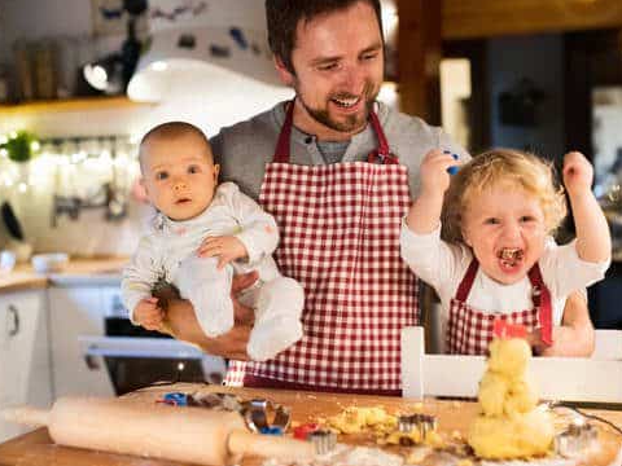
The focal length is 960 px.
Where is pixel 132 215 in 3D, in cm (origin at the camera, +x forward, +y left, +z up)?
(416, 77, 8)

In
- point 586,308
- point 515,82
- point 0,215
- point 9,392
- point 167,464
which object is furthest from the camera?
point 515,82

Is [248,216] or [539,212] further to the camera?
[248,216]

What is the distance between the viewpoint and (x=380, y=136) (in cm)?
171

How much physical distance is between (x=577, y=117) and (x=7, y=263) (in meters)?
3.90

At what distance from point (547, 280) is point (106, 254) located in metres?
3.05

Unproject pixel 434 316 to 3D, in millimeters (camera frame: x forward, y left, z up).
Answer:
(2577, -334, -225)

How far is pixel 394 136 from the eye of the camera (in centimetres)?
174

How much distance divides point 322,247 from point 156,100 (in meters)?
2.38

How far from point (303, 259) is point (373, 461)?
23.1 inches

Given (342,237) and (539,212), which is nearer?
(539,212)

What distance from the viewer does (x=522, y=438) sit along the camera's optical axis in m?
1.12

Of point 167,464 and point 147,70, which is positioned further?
point 147,70

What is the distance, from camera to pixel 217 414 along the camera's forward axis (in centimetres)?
118

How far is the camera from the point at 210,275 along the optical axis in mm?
1554

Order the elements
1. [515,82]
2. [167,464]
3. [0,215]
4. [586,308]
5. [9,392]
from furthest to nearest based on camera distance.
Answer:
[515,82] > [0,215] > [9,392] > [586,308] > [167,464]

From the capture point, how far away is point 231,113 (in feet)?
12.9

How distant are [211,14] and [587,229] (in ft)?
7.80

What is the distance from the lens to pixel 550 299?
57.3 inches

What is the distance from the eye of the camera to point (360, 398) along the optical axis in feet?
4.78

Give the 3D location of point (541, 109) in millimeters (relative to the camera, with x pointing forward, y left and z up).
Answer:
(6494, -1571, 845)

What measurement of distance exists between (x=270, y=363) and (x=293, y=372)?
48 mm

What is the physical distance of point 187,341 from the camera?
5.27 ft
